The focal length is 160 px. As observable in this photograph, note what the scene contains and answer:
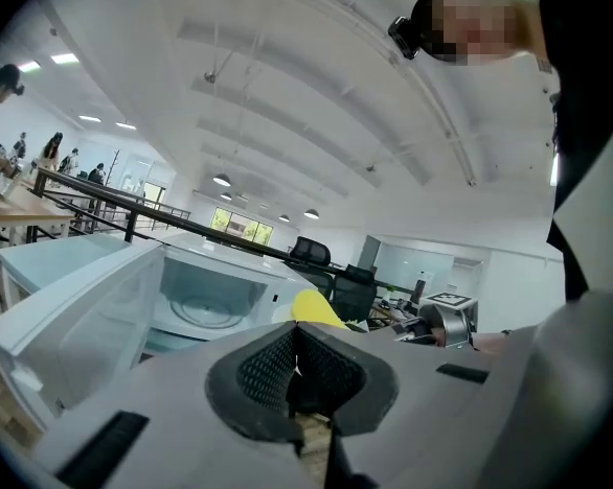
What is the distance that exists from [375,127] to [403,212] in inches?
105.13

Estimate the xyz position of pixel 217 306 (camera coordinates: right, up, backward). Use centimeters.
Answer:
(-31.8, -22.3, -49.2)

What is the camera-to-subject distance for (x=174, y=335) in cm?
30.3

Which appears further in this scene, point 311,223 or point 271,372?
point 311,223

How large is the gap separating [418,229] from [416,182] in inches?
50.69

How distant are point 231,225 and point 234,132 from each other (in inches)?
133.04

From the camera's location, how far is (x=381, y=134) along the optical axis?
2558mm

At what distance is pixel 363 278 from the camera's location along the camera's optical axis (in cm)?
166.5

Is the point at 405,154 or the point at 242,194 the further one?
the point at 242,194

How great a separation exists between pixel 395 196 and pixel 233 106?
486.2 centimetres

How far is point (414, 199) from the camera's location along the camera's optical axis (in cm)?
398.1

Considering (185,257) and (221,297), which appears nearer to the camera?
(185,257)

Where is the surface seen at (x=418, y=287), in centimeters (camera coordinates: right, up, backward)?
(243.2, -92.2, -296.9)

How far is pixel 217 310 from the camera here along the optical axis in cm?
46.8

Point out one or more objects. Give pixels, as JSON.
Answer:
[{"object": "glass turntable", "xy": [203, 310]}]

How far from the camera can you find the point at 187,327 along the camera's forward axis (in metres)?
0.326

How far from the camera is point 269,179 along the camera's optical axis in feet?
17.259

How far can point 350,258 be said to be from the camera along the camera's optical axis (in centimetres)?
543.6
